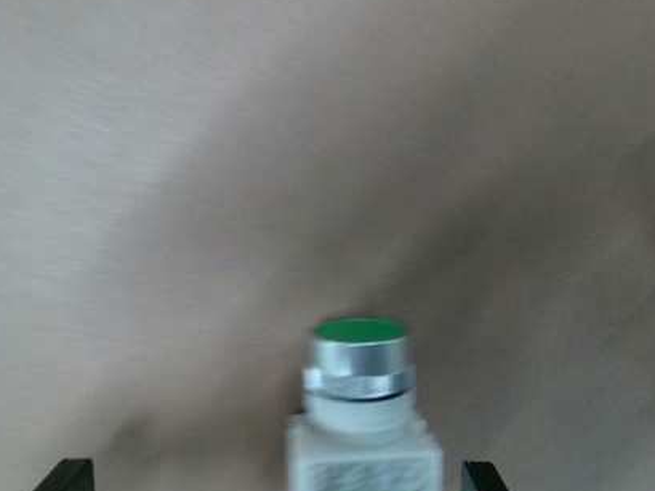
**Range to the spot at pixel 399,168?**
0.172 m

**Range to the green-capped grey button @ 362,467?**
0.145 m

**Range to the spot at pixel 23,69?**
0.158 m

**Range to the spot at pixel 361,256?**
0.174 m

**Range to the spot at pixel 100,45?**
0.159 m

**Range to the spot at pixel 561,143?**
0.175 m

